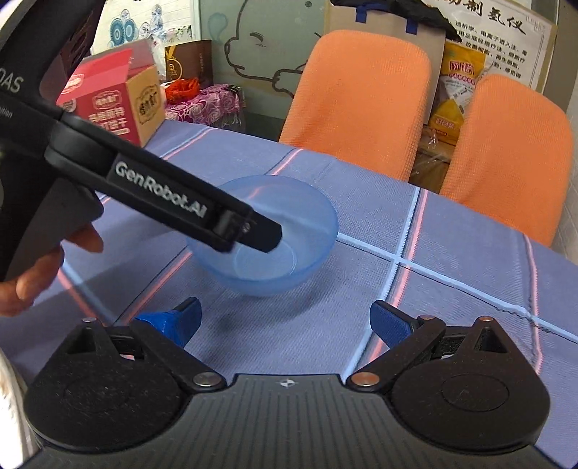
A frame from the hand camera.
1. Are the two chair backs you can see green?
Orange
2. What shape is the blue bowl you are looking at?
The blue bowl is round.
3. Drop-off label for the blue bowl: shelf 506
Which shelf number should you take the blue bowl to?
The blue bowl should go to shelf 506.
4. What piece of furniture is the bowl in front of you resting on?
Table
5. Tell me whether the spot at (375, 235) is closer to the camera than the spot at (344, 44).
Yes
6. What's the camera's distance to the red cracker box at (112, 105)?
27.3 cm
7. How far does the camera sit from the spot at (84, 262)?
19.5 cm
